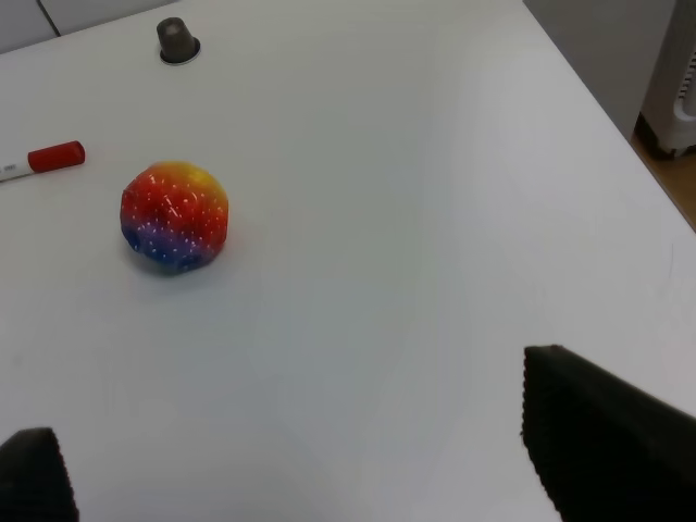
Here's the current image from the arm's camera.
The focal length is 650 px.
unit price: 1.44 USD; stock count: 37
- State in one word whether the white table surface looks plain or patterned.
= Plain
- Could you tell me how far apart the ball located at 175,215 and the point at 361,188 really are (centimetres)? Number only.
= 13.2
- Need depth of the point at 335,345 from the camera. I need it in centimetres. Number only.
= 38.2
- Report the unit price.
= The unit price is 1.44 USD.
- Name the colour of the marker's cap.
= Red
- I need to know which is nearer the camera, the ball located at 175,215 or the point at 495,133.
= ball located at 175,215
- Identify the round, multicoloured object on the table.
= A ball
